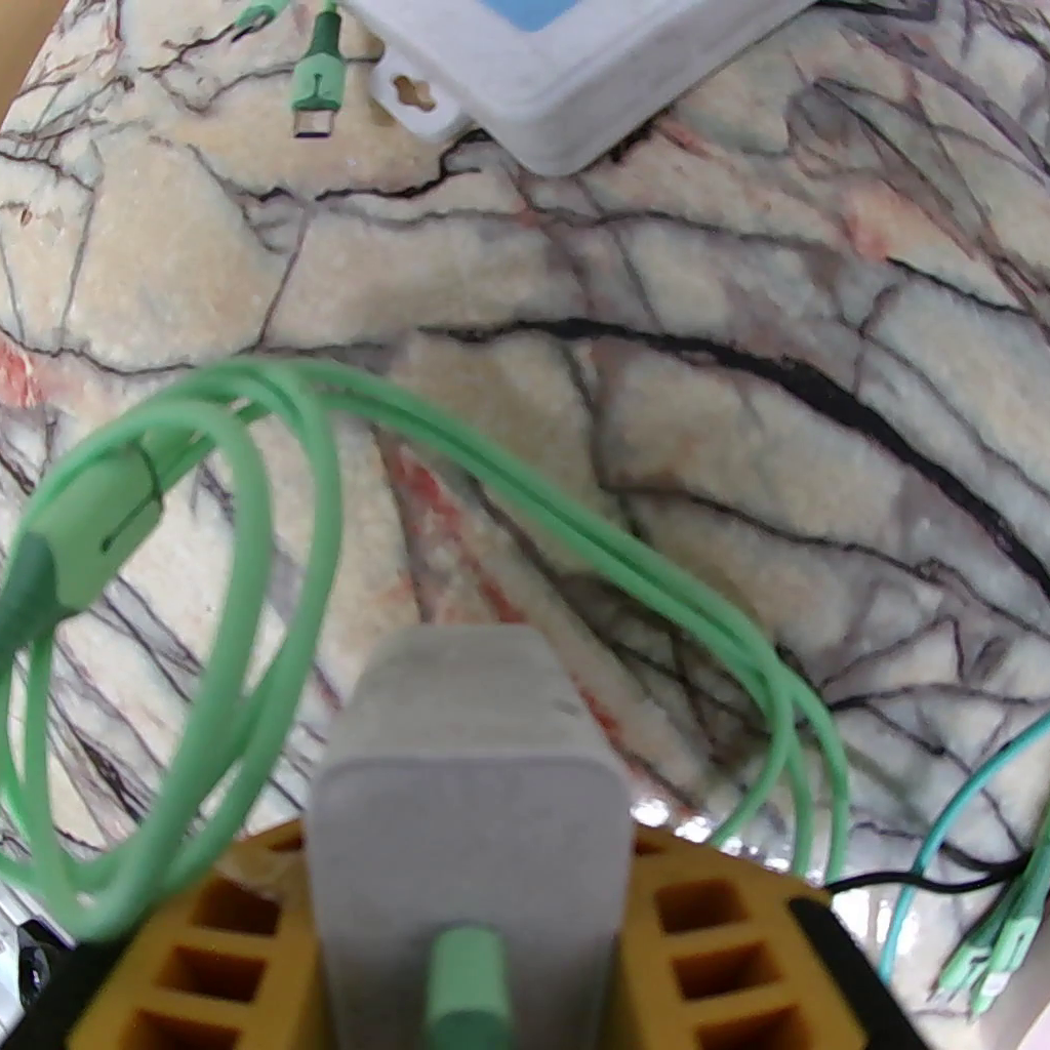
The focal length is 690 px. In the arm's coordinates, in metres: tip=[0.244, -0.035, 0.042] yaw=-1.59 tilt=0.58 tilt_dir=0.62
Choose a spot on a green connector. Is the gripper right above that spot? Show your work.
Green connector: pixel (459, 986)
Going straight down, the gripper lands at: (506, 737)
Offset right in the picture ≈ 0.018 m (measured parallel to the ground, though from here the point appears left of the landing spot)
Offset up in the picture ≈ 0.004 m
Picture right, in the arm's axes = (cos(yaw), sin(yaw)) = (cos(-1.59), sin(-1.59)) = (-0.019, -1.000)
Picture up, in the arm's axes = (-sin(yaw), cos(yaw)) = (1.000, -0.019)
Move = offset right × picture right + offset up × picture up = 0.018 × (-0.019, -1.000) + 0.004 × (1.000, -0.019) = (0.004, -0.018) m
Target = tip + move = (0.244, -0.035) + (0.004, -0.018) = (0.248, -0.053) m
Distance to move = √(0.004² + (-0.018)²) = 0.018 m
Lined up (within 0.02 m)? 0.018 < 0.02, so yes
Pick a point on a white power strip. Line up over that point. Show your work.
White power strip: pixel (569, 63)
Going straight down, the gripper lands at: (506, 737)
Offset right in the picture ≈ 0.020 m
Offset up in the picture ≈ 0.115 m
Picture right, in the arm's axes = (cos(yaw), sin(yaw)) = (cos(-1.59), sin(-1.59)) = (-0.019, -1.000)
Picture up, in the arm's axes = (-sin(yaw), cos(yaw)) = (1.000, -0.019)
Move = offset right × picture right + offset up × picture up = 0.020 × (-0.019, -1.000) + 0.115 × (1.000, -0.019) = (0.115, -0.022) m
Target = tip + move = (0.244, -0.035) + (0.115, -0.022) = (0.359, -0.057) m
Distance to move = √(0.115² + (-0.022)²) = 0.117 m
Lined up already (within 0.02 m)? 0.117 ≥ 0.02, so no
